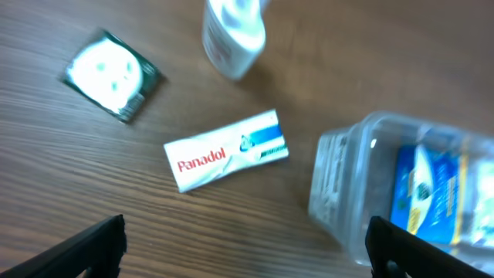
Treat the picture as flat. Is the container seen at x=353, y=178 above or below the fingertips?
above
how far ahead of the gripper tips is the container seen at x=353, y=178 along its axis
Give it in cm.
10.3 centimetres
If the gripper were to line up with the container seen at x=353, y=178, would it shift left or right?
right
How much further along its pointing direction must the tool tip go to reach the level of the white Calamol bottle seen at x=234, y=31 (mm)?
138 millimetres
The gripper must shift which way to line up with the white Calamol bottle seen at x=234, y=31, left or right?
left
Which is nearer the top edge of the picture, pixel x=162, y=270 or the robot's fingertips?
the robot's fingertips
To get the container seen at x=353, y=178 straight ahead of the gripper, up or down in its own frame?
down
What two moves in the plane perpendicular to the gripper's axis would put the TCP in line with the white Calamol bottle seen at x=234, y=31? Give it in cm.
left 1.1 centimetres, then up 6.2 centimetres
